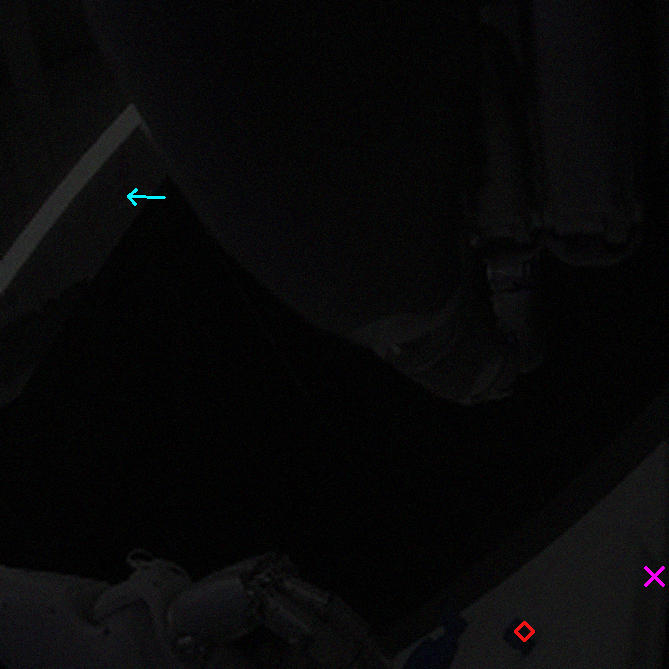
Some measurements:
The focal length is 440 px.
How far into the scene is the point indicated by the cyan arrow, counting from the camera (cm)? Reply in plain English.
I'd estimate 354.6 cm.
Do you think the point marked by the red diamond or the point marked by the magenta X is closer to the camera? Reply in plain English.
The point marked by the magenta X, by the look of it.
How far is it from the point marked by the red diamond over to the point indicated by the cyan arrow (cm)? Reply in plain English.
Somewhere around 398.3 cm.
